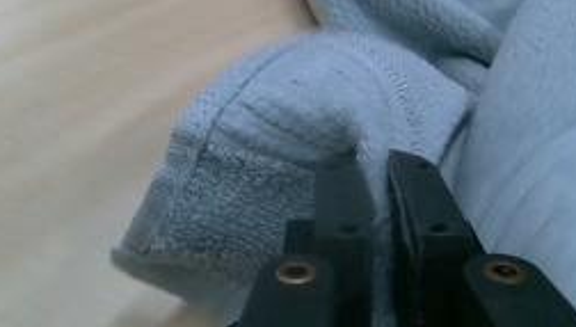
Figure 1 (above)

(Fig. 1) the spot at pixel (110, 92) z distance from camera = 7 in
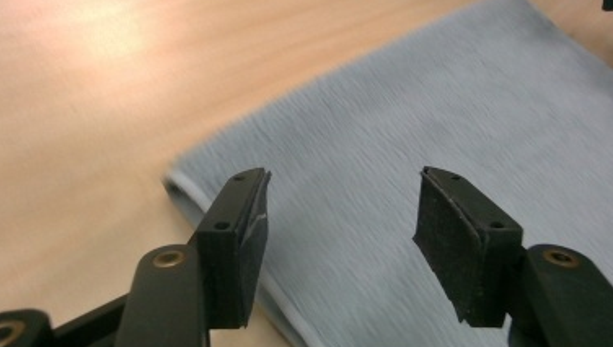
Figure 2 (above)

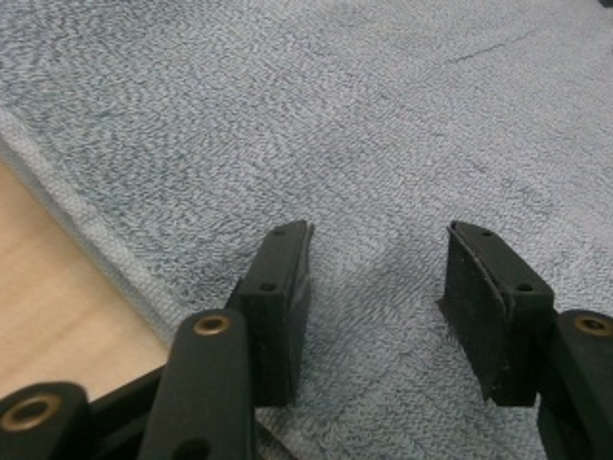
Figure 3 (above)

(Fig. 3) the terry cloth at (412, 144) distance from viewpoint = 6 in
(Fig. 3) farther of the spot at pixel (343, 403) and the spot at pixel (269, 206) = the spot at pixel (269, 206)
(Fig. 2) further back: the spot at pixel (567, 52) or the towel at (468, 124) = the spot at pixel (567, 52)
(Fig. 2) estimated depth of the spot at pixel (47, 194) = 6 in
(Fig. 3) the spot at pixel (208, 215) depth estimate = 4 in
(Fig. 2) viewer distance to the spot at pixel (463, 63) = 10 in
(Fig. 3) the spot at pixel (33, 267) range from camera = 4 in
